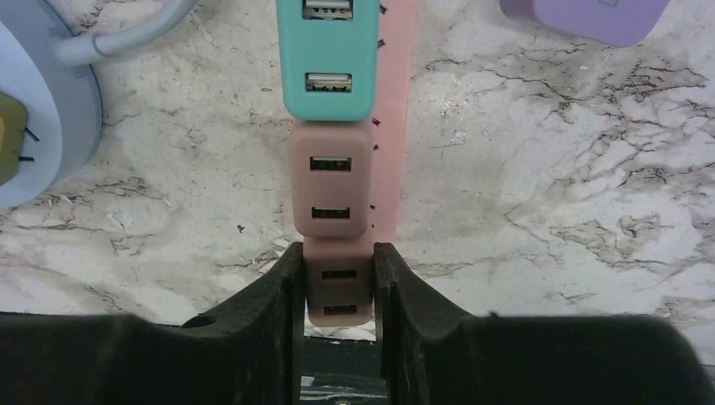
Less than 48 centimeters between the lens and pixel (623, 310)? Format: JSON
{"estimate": true}

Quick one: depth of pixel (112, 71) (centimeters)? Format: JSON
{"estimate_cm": 16.4}

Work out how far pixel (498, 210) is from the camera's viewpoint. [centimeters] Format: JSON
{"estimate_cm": 21.1}

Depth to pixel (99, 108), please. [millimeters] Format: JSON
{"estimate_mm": 169}

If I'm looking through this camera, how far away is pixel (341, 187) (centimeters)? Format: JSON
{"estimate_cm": 11.5}

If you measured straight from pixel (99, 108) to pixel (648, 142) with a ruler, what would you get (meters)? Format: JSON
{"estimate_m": 0.275}

